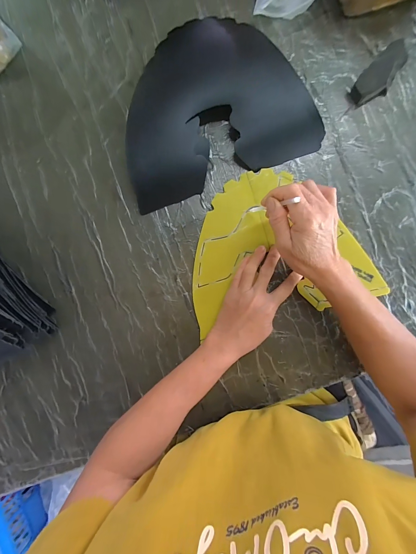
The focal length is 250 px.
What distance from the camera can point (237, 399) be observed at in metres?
0.37

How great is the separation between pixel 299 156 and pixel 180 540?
0.44m

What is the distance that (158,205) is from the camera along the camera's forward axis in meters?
0.37

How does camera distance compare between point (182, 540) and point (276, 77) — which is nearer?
point (182, 540)

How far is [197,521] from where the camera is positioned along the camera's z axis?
0.641ft

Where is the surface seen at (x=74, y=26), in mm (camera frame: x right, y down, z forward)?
(-197, -371, 366)

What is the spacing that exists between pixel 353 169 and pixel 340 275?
0.17m

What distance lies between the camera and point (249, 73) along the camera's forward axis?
0.34m

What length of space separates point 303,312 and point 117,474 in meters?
0.30

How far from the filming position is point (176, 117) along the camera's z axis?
343mm

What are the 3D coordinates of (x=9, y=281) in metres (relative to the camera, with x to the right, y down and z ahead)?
(-0.276, 0.006, 0.343)

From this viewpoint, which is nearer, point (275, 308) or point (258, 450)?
point (258, 450)

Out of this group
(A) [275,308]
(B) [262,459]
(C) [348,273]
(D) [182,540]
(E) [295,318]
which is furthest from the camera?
(E) [295,318]

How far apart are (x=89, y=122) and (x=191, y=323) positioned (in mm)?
339

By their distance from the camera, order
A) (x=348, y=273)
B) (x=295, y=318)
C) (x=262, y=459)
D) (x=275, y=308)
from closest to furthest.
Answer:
1. (x=262, y=459)
2. (x=348, y=273)
3. (x=275, y=308)
4. (x=295, y=318)

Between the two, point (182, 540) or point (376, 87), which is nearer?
point (182, 540)

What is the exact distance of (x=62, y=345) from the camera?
1.252ft

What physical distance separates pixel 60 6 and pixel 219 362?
564 millimetres

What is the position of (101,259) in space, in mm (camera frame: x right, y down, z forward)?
(-164, -27, 380)

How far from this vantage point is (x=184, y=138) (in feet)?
1.14

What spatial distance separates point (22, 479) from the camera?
391mm

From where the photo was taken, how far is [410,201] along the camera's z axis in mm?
345
